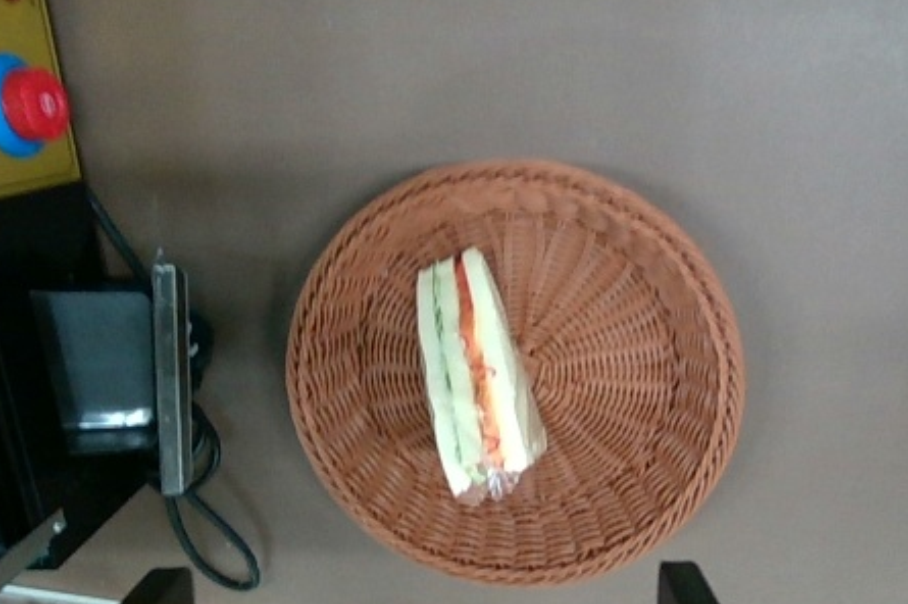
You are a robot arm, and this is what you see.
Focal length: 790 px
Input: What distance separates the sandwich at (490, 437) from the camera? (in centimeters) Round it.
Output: roughly 45 cm
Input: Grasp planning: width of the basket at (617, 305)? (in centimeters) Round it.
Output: roughly 29 cm
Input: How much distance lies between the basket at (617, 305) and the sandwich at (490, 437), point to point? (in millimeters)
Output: roughly 134 mm
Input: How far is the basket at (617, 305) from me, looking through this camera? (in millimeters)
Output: roughly 526 mm
